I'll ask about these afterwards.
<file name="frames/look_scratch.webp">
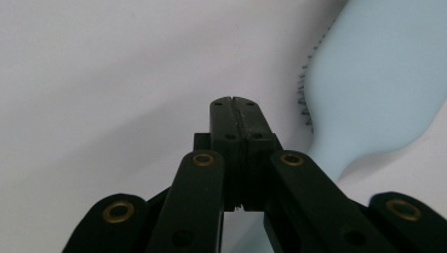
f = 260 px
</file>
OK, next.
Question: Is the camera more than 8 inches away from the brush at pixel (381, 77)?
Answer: no

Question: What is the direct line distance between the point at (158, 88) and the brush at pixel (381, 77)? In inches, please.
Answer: about 5.0 inches

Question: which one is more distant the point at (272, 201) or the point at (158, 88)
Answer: the point at (158, 88)

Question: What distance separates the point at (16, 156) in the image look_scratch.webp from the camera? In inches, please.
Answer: about 6.1 inches

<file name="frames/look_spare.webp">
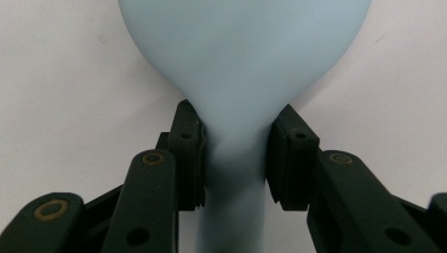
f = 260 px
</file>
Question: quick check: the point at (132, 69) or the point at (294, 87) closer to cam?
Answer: the point at (294, 87)

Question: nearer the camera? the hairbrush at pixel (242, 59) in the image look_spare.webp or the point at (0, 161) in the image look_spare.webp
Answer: the hairbrush at pixel (242, 59) in the image look_spare.webp

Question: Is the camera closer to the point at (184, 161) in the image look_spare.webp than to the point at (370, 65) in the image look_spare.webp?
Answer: yes

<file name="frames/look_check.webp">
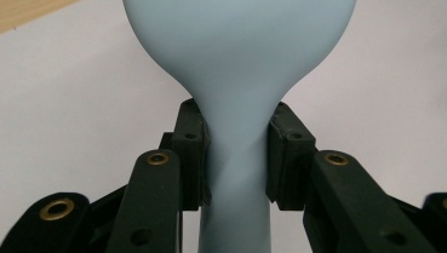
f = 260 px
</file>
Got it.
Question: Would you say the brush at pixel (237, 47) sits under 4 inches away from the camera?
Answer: yes

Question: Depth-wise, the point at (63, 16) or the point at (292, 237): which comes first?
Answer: the point at (292, 237)

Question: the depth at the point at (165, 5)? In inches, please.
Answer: about 2.8 inches

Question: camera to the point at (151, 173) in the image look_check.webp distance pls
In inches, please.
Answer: about 2.6 inches

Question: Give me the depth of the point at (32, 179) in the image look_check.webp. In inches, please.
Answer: about 8.9 inches

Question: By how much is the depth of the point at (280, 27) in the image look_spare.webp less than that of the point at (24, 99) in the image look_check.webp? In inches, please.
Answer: 7.4 inches

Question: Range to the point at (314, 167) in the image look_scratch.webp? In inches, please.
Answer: about 2.9 inches

